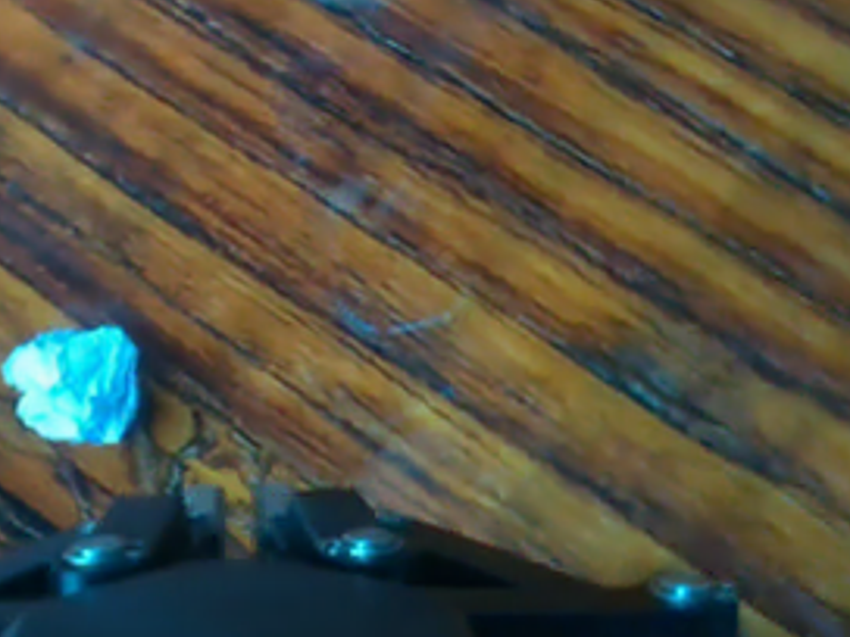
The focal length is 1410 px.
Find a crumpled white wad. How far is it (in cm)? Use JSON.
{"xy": [76, 388], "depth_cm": 34.0}
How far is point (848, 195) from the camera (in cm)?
30.4
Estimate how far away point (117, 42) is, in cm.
32.7
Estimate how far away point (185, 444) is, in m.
0.34
